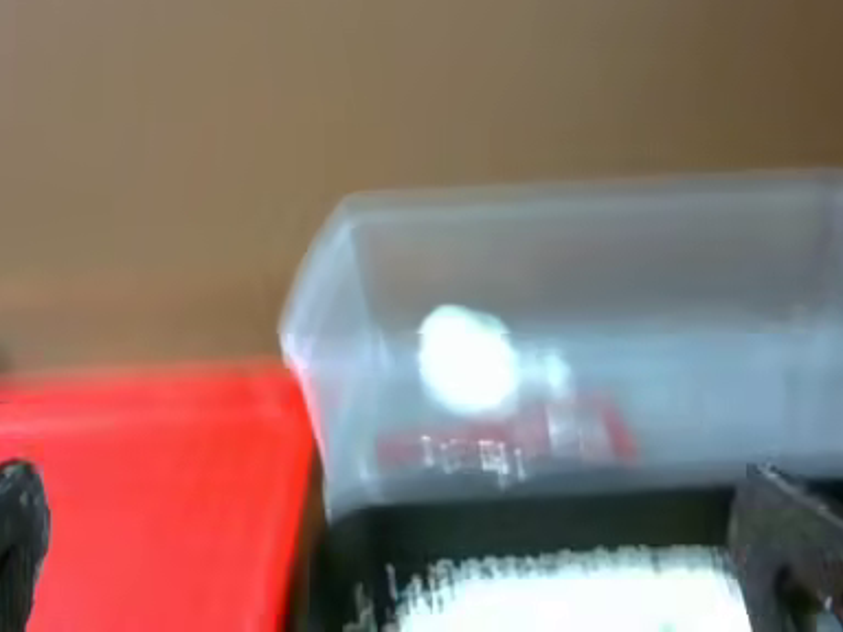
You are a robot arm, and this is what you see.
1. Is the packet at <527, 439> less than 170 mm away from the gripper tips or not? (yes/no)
no
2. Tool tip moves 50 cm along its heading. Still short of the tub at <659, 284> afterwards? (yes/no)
no
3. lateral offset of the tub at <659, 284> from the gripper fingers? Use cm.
My estimate is 17.3 cm to the right.
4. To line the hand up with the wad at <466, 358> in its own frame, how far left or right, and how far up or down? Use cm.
To line the gripper up with the wad at <466, 358> in its own frame, it should move 4.4 cm to the right and 16.6 cm down.
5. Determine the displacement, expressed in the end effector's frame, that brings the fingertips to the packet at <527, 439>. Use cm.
The fingertips will meet the packet at <527, 439> after a gripper-frame move of 7.0 cm to the right, 17.5 cm down and 21.6 cm forward.
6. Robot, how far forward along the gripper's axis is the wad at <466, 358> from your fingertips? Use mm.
Close to 276 mm.
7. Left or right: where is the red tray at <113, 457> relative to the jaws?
left
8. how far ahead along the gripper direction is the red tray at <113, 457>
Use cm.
It's 25.6 cm.
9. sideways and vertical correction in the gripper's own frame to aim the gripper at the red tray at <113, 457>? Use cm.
It's 16.5 cm to the left and 22.4 cm down.
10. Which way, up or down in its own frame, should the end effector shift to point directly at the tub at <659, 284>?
In the tool frame, the vertical direction toward the tub at <659, 284> is down.
